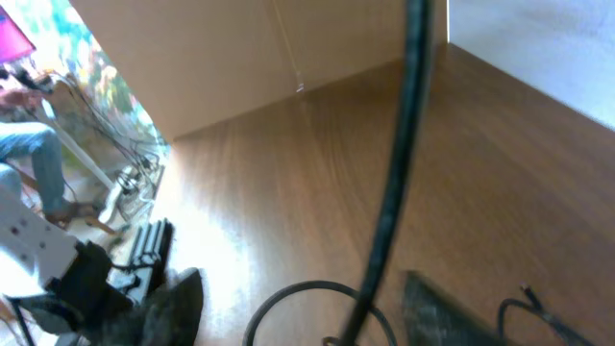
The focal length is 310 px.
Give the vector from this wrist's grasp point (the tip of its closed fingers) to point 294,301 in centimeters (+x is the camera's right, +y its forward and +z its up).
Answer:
(-1.3, 31.4, -13.5)

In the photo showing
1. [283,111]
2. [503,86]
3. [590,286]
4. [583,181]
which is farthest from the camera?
[283,111]

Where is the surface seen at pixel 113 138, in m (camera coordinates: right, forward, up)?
(-1.340, 2.175, 0.233)

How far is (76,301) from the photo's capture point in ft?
1.136

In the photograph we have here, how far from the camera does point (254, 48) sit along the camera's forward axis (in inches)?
29.99

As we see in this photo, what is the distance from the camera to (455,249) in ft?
1.303

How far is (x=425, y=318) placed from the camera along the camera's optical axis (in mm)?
79

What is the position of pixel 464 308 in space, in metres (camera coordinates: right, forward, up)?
(0.177, 0.344, -0.151)

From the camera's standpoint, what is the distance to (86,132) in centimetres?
209.3

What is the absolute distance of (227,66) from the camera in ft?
2.550

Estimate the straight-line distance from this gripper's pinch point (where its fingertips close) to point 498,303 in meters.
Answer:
0.339

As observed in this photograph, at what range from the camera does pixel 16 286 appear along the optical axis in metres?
0.311

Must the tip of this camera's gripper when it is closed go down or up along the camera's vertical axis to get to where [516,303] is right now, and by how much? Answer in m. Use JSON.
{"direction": "down", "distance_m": 0.106}

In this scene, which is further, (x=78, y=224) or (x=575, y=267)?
(x=78, y=224)

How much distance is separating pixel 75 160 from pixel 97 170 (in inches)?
5.69

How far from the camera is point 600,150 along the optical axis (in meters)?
0.443

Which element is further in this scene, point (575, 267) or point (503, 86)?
point (503, 86)

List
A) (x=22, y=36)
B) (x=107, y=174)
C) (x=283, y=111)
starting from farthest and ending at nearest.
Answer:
(x=107, y=174)
(x=22, y=36)
(x=283, y=111)

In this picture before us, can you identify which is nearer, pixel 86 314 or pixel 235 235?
pixel 86 314

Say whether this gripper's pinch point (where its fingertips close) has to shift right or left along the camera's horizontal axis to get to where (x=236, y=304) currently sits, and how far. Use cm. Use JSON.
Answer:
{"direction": "left", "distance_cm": 9.4}

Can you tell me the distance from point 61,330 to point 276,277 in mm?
256

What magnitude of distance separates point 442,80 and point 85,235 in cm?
210.1

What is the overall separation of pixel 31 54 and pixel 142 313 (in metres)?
2.375

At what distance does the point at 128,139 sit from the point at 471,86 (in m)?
2.235

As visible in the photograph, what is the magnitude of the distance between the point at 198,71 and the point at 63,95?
1.693 m

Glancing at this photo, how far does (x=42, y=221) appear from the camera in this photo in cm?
32.5

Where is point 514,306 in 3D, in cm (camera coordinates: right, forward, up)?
(22.4, 33.0, -14.3)
